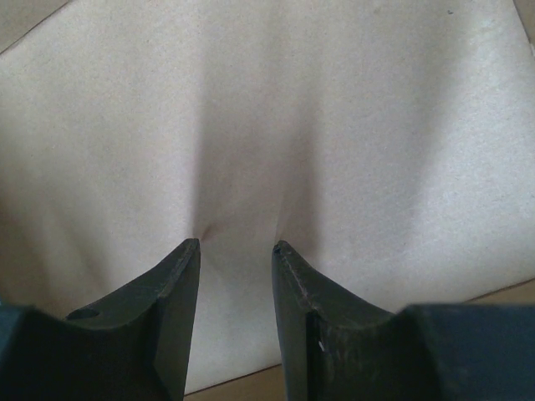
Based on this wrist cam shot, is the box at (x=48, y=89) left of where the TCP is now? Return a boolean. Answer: True
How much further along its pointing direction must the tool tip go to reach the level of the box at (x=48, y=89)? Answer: 55mm.
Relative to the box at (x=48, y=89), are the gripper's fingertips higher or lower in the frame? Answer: Lower.
